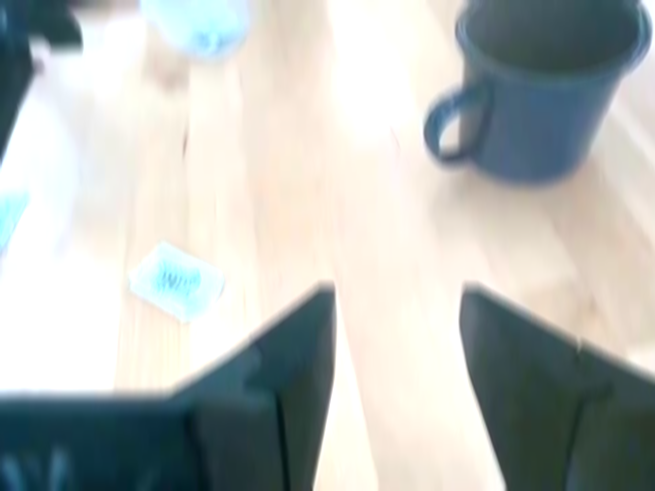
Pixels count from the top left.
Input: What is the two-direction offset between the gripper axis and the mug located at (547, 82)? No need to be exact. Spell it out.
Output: eighty-six millimetres to the right and fifty-five millimetres up
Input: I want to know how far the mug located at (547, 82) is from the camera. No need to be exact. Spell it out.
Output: two hundred twenty-four millimetres
